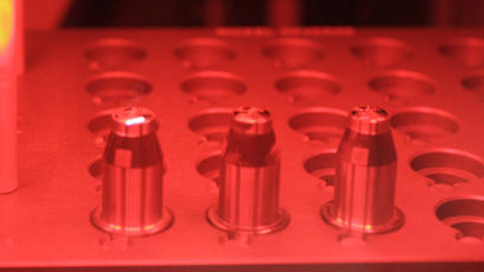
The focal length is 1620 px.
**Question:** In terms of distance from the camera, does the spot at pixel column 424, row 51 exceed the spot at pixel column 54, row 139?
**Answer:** Yep

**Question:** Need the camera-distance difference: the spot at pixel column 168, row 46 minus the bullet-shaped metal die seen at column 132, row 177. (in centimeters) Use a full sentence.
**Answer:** Subtracting the depth of the bullet-shaped metal die seen at column 132, row 177 from that of the spot at pixel column 168, row 46 gives 24.0cm.

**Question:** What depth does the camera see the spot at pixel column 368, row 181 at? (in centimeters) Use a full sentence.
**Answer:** Looking through the camera, the spot at pixel column 368, row 181 is about 73.1cm away.

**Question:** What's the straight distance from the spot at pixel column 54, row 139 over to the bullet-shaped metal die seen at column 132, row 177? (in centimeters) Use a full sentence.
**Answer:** The segment joining the spot at pixel column 54, row 139 and the bullet-shaped metal die seen at column 132, row 177 has a length of 11.2cm.

